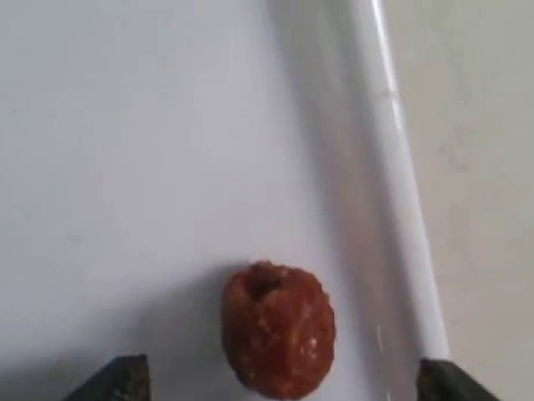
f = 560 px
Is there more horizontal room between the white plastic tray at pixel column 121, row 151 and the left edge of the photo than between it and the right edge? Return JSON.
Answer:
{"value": "no"}
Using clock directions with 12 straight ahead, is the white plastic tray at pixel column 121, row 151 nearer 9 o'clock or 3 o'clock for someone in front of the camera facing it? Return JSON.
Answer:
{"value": "3 o'clock"}
